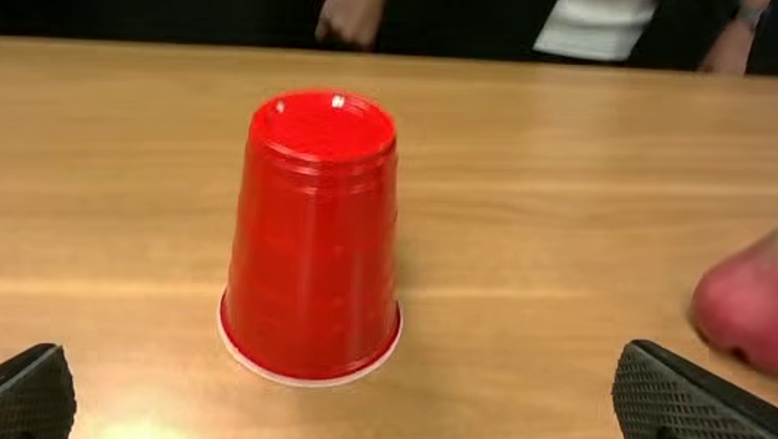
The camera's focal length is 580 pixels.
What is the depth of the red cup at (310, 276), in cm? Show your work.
Physical size ≈ 13.5 cm
Opposite edges: (310, 92), (310, 383)
Size in the image = 383 - 92 = 291 px
Distance = focal length · physical size / size in the image = 580 · 13.5 / 291 = 26.9 cm
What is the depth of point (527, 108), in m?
0.536
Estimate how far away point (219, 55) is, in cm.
58.8
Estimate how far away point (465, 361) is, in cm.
28.6
